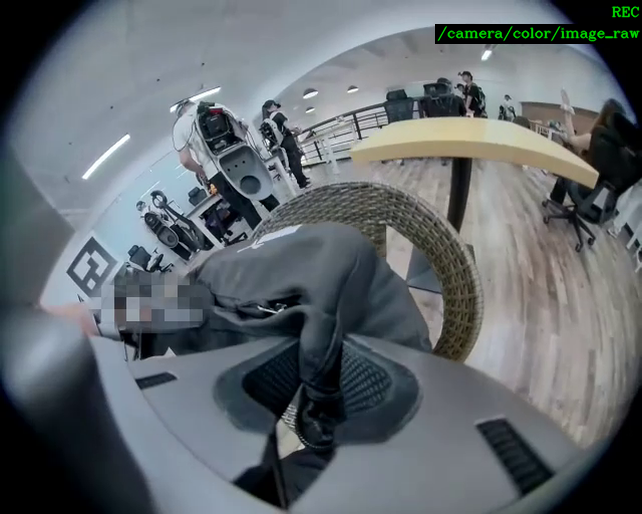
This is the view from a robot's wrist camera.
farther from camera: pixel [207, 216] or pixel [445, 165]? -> pixel [445, 165]
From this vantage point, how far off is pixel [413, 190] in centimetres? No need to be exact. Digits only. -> 142
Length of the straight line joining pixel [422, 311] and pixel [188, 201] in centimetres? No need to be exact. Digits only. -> 508
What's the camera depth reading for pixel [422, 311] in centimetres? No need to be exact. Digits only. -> 68
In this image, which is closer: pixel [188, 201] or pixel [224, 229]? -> pixel [224, 229]
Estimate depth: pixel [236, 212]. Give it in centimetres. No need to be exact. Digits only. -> 158
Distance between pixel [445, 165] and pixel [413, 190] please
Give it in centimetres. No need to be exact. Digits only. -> 101
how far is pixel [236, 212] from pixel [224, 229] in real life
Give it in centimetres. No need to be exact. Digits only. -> 25
